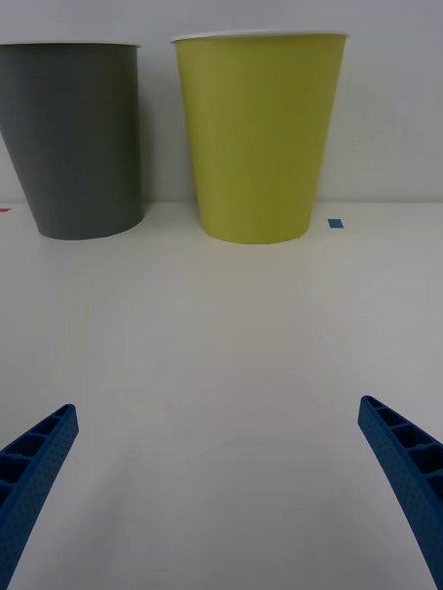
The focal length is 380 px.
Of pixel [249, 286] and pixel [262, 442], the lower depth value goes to pixel [262, 442].
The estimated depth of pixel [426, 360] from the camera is thirty centimetres.
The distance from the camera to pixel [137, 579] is seventeen centimetres.
